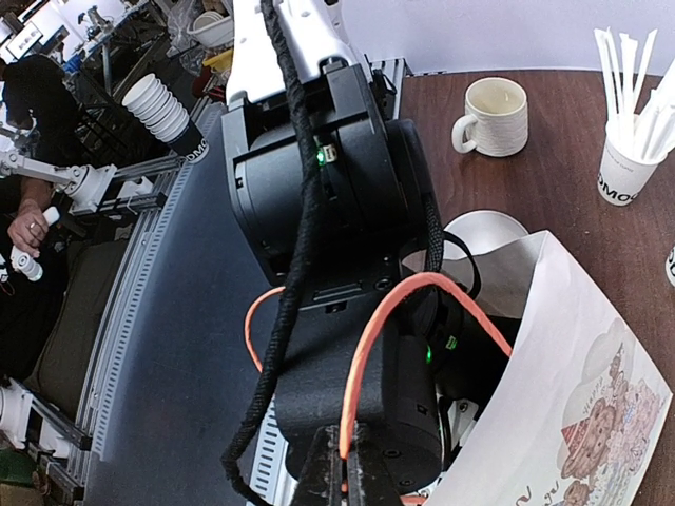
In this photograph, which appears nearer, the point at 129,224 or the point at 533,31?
the point at 533,31

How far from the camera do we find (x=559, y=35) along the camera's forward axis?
0.533 metres

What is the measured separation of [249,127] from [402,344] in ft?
0.346

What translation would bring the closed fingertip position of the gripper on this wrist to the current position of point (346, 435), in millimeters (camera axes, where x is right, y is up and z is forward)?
(-1, 9, -12)

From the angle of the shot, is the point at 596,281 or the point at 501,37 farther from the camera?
the point at 501,37

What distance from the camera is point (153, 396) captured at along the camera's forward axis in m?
0.503

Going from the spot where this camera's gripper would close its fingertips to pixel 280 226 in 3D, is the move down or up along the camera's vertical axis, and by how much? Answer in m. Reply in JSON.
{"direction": "up", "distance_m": 0.064}

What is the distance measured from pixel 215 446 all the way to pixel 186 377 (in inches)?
4.81

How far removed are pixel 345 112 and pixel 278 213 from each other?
4.6cm

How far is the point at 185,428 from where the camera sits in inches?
18.16

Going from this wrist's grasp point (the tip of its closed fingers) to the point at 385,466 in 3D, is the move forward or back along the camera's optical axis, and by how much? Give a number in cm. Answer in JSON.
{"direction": "back", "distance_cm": 2.3}

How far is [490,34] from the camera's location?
0.585 m

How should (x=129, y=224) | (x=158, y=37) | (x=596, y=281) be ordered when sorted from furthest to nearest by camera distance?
(x=158, y=37), (x=129, y=224), (x=596, y=281)

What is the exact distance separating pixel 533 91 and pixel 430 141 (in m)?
0.228

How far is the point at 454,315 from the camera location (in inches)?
6.99

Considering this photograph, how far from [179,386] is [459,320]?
48.4 centimetres

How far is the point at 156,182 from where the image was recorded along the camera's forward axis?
77.2cm

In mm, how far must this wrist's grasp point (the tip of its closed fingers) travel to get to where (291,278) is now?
55

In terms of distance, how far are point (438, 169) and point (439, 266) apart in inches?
16.62

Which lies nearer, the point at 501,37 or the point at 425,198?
the point at 425,198

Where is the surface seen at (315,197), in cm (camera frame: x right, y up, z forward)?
(-0.9, 1.8, 12.3)

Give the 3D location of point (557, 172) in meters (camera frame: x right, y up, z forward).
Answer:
(0.318, 0.116, 0.458)

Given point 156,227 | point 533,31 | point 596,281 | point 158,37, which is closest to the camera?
point 596,281

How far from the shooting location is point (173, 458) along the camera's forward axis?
0.443 m

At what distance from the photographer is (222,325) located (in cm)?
52.4

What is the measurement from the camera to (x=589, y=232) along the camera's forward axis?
404 millimetres

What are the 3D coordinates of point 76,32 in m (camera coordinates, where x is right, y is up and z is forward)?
(-2.657, 2.177, 2.404)
